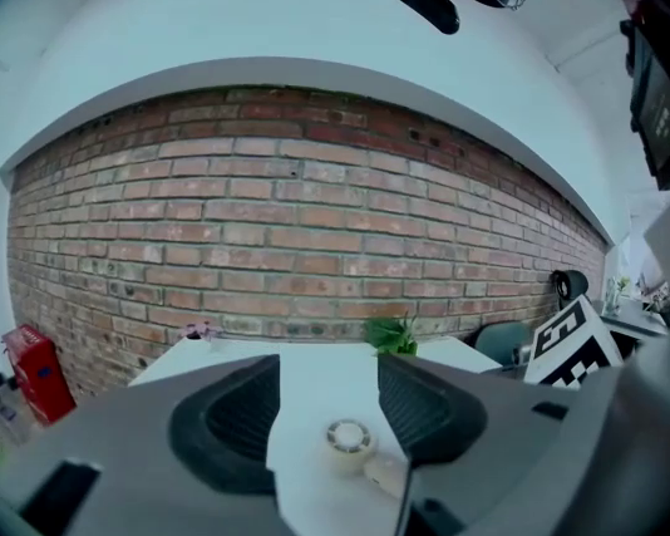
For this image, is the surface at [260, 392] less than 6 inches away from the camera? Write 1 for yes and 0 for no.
1
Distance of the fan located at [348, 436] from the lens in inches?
8.3
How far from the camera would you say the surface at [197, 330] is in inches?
12.9
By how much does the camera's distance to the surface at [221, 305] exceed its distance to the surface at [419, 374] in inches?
14.3
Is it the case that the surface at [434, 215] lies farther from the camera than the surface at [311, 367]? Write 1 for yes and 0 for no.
1
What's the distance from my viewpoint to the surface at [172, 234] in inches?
15.3
